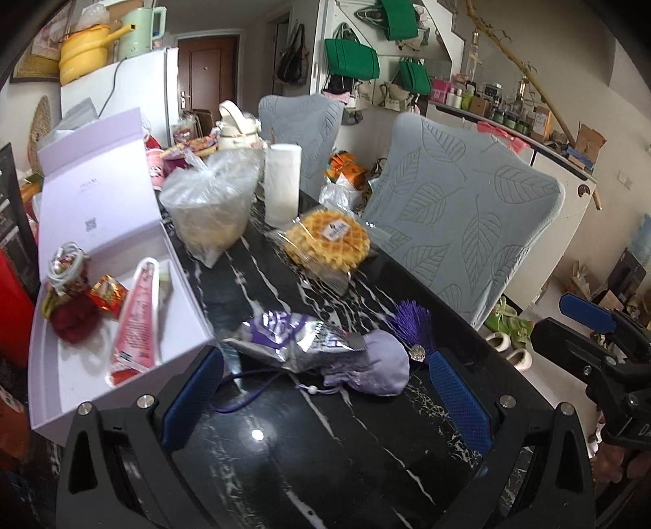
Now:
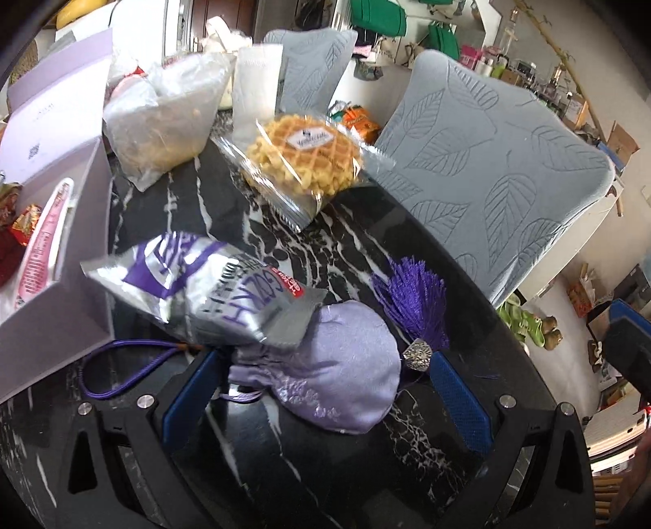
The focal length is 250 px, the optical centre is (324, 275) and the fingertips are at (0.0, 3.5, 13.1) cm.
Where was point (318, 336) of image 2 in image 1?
[368, 349]
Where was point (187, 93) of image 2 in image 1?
[238, 191]
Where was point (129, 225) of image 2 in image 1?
[209, 295]
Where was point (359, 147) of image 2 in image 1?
[366, 228]
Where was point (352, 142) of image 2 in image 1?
[360, 226]
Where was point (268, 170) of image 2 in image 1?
[313, 255]
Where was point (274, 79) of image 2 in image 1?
[297, 174]
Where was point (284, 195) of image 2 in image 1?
[325, 271]
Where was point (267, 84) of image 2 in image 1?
[293, 179]
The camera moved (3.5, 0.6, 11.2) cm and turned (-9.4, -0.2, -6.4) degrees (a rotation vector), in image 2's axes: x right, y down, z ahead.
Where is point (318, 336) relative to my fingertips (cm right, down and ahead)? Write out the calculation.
Match in image 1: (368, 349)
Lens distortion: small
Corrected for the turn = (368, 349) rotated by (9.4, 0.2, 6.4) degrees = (361, 310)
Disparity in x = 361 − 318 = 43 px
Pixels from centre = 361 − 324 = 37 px
Depth = (focal length × move right − pixels from centre × move ahead) ÷ disparity = (250 × 3.5 − 37 × 11.2) ÷ 43 = (875 − 414.4) ÷ 43 = 460.6 ÷ 43 = 10.7 cm
Right of the camera = (x − centre x) × depth ÷ focal length = (318 − 324) × 10.7 ÷ 250 = -0.3 cm
Down from the camera = (y − centre y) × depth ÷ focal length = (336 − 275) × 10.7 ÷ 250 = 2.6 cm
Offset = (right, down, depth) − fingertips = (-0.3, 2.6, 10.7) − (0.0, 3.5, 13.1) = (-0.3, -0.9, -2.4) cm
Would the fingertips close on that exact spot? maybe
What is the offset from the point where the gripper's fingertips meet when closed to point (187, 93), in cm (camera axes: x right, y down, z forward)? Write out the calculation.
Match in image 1: (238, 191)
Lens distortion: too large to triangulate
Depth ≈ 16.2 cm
Right of the camera ≈ -12.9 cm
Down from the camera ≈ -17.2 cm
Offset = (right, down, depth) − fingertips = (-12.9, -17.2, 16.2) − (0.0, 3.5, 13.1) = (-12.9, -20.7, 3.1) cm
Would the fingertips close on that exact spot? no
